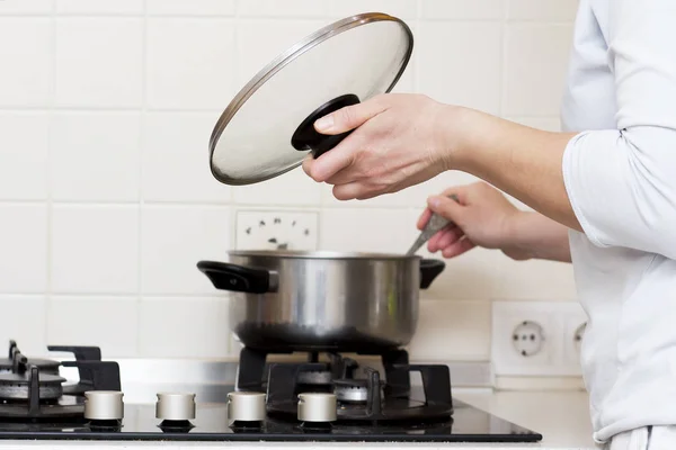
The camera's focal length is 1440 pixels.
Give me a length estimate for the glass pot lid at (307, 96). 0.20 m.
